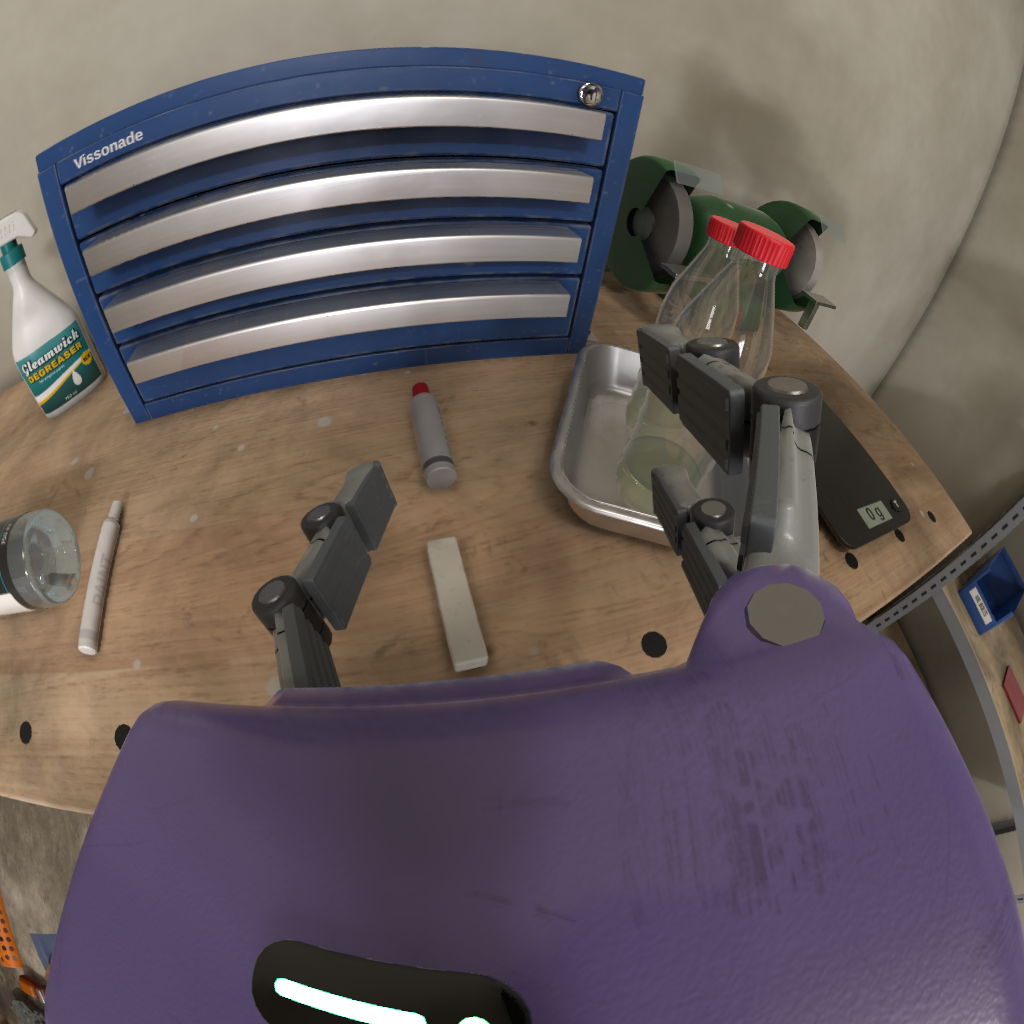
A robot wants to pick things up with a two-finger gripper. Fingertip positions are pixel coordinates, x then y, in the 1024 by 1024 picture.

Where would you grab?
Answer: [[401, 439], [456, 431]]

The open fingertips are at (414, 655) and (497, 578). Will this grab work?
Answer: Yes

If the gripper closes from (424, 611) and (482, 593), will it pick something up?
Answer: Yes

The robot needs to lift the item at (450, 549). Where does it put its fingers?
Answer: [[421, 611], [487, 598]]

